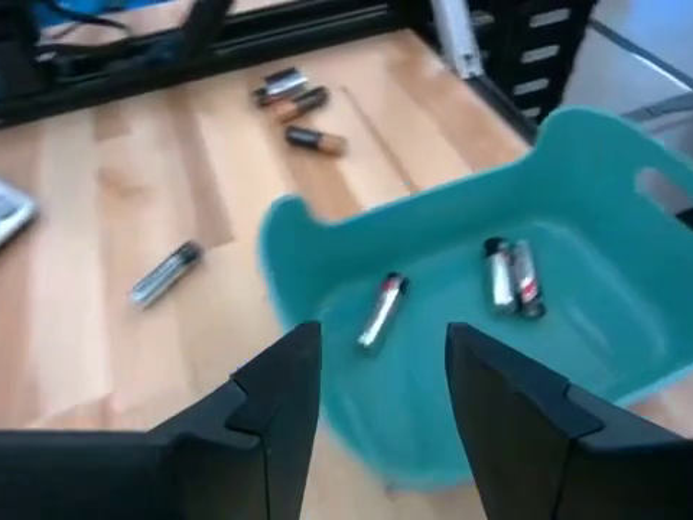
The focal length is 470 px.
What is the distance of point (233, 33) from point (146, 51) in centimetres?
8.4

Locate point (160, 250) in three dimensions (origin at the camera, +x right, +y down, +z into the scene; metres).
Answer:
(-0.126, -0.006, 0.316)

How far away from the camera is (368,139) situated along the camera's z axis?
14.98 inches

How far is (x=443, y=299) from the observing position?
0.900 feet

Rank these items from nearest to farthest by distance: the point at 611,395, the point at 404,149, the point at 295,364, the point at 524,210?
the point at 295,364
the point at 611,395
the point at 524,210
the point at 404,149

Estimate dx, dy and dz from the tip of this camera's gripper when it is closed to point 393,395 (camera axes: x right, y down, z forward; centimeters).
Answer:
(1.5, 5.0, 13.3)

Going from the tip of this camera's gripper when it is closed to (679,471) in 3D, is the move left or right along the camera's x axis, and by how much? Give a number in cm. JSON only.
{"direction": "right", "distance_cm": 1.9}

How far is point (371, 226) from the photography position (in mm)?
259

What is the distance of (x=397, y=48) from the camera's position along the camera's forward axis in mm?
471

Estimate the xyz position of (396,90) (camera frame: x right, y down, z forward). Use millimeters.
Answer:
(45, -153, 424)

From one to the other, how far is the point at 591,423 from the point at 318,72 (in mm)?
440

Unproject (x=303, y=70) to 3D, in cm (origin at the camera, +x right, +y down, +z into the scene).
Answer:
(-4.1, -18.3, 45.3)

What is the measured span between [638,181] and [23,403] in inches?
13.91

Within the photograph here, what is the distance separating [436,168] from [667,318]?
7.08 inches

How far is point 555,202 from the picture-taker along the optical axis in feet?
0.95

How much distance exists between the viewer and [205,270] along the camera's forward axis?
0.30 metres

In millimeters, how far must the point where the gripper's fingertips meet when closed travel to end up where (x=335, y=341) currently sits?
155

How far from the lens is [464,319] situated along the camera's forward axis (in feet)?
0.88

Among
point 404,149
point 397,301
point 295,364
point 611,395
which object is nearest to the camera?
point 295,364

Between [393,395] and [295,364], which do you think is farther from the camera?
[393,395]

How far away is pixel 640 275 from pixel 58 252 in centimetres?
36.7

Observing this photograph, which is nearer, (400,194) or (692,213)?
(692,213)

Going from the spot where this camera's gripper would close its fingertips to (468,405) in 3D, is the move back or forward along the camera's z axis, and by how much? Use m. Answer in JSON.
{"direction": "back", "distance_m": 0.019}

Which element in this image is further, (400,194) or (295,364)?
(400,194)

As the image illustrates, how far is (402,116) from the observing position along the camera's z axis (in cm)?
39.9

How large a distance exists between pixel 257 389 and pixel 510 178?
245 mm

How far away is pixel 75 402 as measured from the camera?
0.823ft
